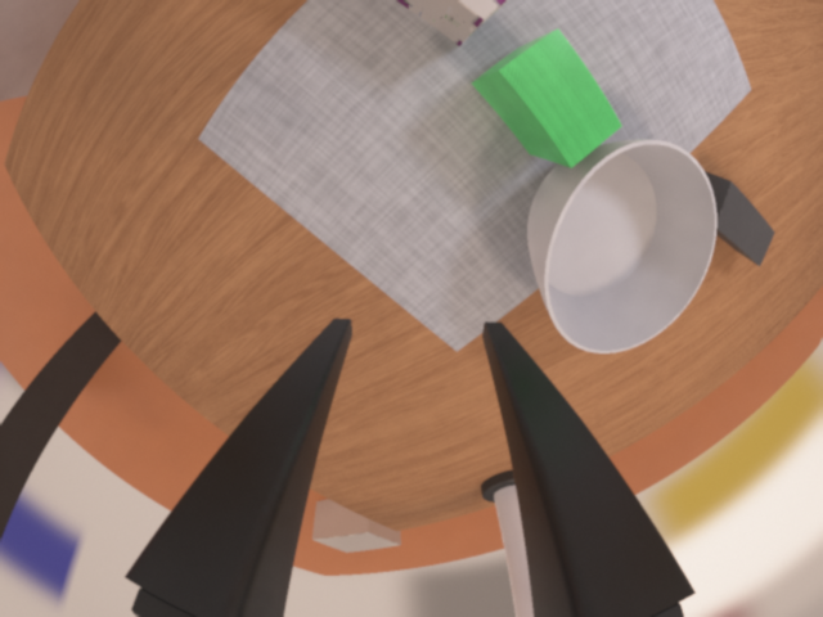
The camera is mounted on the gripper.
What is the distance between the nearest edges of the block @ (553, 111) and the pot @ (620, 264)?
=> 0.6 centimetres
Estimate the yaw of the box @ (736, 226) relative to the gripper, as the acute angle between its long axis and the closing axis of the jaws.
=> 13 deg
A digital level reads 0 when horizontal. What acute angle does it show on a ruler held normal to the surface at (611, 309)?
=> 14 deg
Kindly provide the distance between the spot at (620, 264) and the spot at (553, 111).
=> 18.0 centimetres
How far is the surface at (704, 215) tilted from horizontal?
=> 82 deg
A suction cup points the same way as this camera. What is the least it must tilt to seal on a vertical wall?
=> 57 deg
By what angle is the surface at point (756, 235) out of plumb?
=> 90 deg
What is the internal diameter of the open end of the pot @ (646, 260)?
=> 16.3 centimetres
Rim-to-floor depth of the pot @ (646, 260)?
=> 6.5 centimetres
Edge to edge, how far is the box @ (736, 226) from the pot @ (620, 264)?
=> 3.5 centimetres
